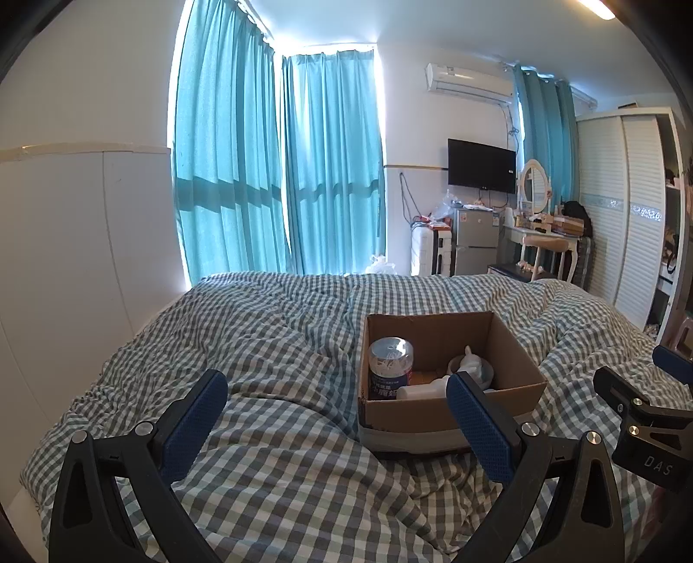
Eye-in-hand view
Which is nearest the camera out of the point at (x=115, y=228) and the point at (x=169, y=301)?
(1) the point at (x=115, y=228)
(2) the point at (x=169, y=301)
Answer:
1
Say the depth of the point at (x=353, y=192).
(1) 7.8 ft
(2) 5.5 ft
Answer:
1
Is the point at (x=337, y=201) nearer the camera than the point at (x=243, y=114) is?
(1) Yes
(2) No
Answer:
2
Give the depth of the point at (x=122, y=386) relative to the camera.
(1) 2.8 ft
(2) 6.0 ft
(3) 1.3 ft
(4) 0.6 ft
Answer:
3
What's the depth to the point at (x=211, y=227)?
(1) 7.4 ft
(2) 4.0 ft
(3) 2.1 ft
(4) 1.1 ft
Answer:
2
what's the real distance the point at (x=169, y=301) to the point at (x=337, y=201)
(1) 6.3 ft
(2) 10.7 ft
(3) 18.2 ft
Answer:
1
